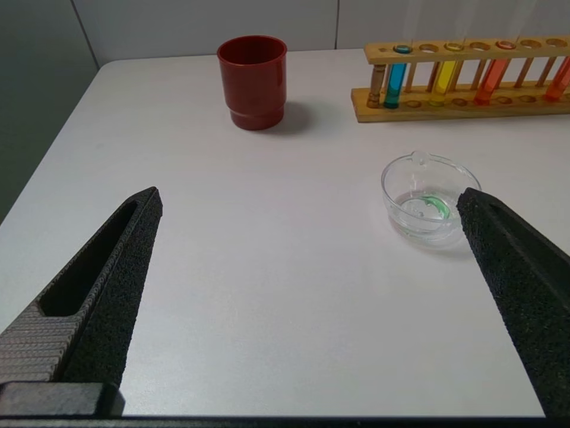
Let's figure out how wide the red cup is. In cm, please. Answer in a sentence.
=> Width-wise, the red cup comes in at 7.3 cm.
